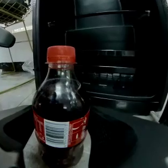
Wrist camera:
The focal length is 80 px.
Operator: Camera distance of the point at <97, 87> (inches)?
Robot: 9.8 in
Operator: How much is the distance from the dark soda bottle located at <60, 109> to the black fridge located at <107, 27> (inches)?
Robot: 14.0 in
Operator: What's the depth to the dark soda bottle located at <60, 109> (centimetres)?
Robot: 6.6 cm
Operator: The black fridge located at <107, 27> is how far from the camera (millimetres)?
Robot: 295 mm
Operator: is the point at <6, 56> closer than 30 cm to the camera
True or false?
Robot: false
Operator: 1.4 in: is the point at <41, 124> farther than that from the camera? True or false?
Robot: true
